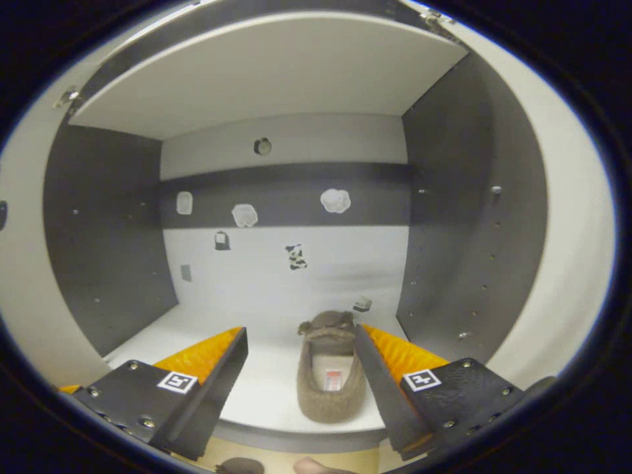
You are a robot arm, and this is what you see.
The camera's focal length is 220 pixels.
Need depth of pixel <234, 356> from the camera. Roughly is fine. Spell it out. Ten centimetres
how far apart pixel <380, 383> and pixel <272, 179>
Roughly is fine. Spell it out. Thirty-six centimetres
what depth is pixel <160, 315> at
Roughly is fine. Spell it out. Thirty-four centimetres
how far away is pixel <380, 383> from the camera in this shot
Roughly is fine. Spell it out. Eight centimetres
